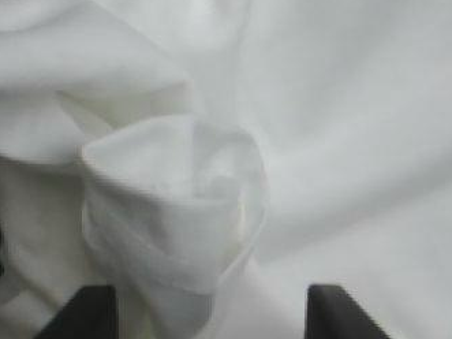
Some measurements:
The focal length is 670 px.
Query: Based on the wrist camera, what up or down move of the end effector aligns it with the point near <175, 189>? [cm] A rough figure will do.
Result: up by 2
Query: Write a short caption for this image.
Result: Crumpled white fabric near dark gripper tips
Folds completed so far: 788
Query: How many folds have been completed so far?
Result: 788 folds have been completed so far.
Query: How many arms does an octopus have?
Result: Eight arms
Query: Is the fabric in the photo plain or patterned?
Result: Plain, with no printed pattern
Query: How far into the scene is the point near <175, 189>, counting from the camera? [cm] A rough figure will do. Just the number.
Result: 13
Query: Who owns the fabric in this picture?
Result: The photo doesn't show who owns it, so I can't tell.
